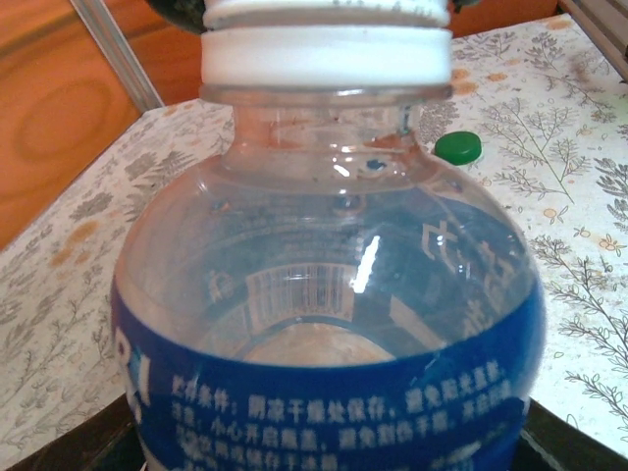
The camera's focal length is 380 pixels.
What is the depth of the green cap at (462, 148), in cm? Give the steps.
Physical size ≈ 3.9 cm
Edge pixels: (435, 148), (481, 148)
Size in the image = 481 - 435 = 46 px
Depth = focal length * physical size / size in the image = 380 * 3.9 / 46 = 32.2 cm
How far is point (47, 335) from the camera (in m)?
0.339
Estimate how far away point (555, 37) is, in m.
0.457
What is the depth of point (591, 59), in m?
0.399
